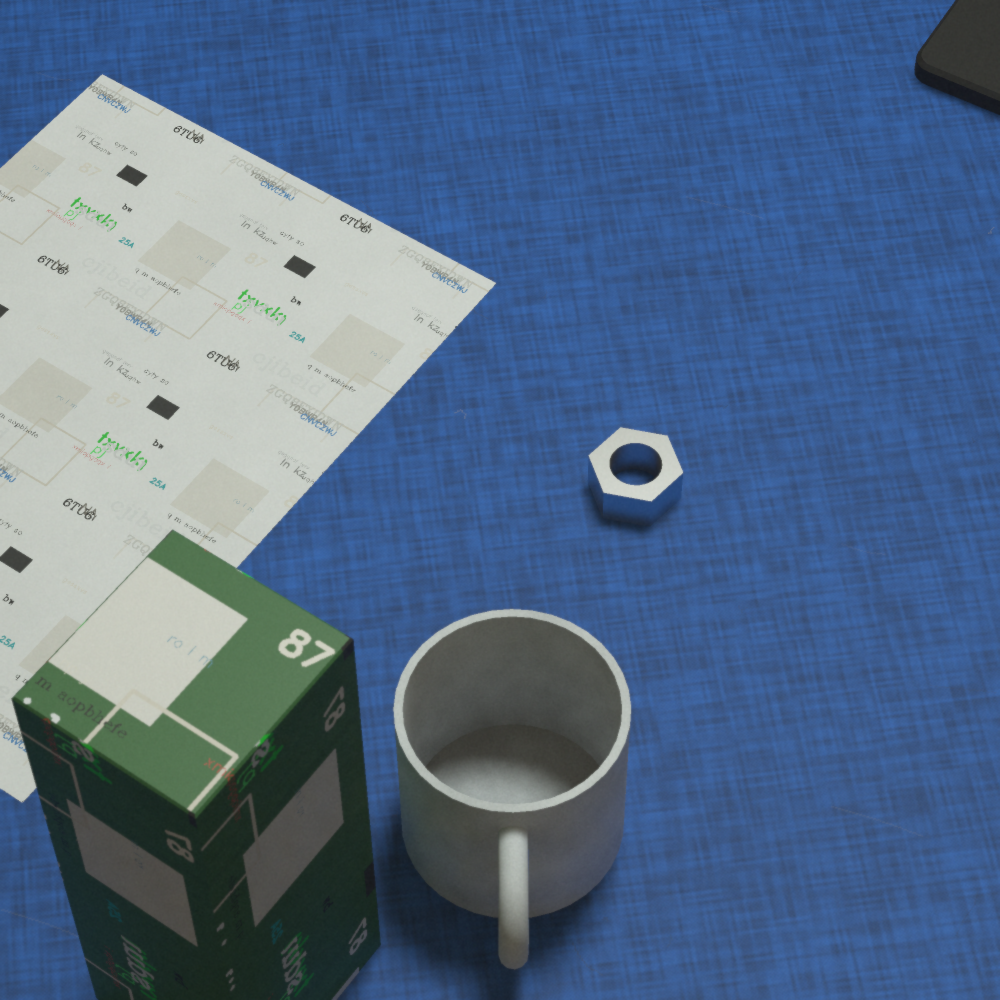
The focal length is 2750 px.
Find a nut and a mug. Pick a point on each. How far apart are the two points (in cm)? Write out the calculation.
Nut: pixel (640, 457), depth ≈ 106.7 cm
Mug: pixel (512, 744), depth ≈ 99.6 cm
Difference across the image ≈ 11.6 cm
Depth difference = 106.7 − 99.6 = 7.1 cm
Straight-line distance = √(difference across the image² + depth difference²) = √(11.6² + 7.1²) = 13.6 cm
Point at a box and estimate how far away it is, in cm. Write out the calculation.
Position in the image: (206, 788)
Edge pixels: (35, 784), (363, 754)
Span in the image = √((363 − 35)² + (784 − 754)²) = 329 px
Real span ≈ 10.0 cm
Depth = focal length × real span ÷ span in the image = 2750 × 10.0 ÷ 329 = 83.6 cm
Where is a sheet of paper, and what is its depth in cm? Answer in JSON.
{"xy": [177, 356], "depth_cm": 110.8}
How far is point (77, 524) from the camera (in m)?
1.059
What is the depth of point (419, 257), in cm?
113.8
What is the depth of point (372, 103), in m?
1.190
